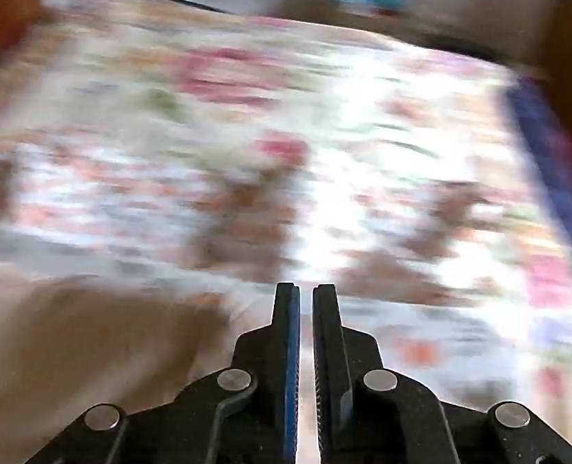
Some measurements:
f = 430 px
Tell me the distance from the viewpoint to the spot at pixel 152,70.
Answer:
around 92.3 cm
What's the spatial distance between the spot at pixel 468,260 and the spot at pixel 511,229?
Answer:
around 13.8 cm
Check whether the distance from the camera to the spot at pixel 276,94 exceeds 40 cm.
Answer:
yes
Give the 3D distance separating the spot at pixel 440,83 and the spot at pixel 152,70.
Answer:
around 73.5 cm
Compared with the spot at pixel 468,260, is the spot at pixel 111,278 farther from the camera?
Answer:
no
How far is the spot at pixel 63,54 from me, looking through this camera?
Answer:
around 91.5 cm
